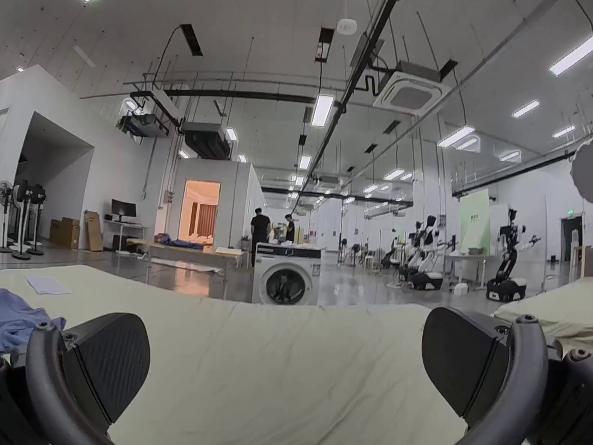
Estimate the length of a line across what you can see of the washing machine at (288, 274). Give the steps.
Real size ≈ 58.5 cm
Endpoints: (254, 272), (319, 277)
Size in the image = √((319 − 254)² + (277 − 272)²) = 65 px
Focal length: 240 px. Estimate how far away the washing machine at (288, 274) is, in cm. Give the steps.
Depth = focal length × real size ÷ size in the image = 240 × 58.5 ÷ 65 = 216.0 cm
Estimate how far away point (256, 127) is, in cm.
929.3
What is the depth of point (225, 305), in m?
1.032
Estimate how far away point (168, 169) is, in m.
6.618
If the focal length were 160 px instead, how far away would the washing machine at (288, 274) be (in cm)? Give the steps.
Depth = focal length × real size ÷ size in the image = 160 × 58.5 ÷ 65 = 144.0 cm
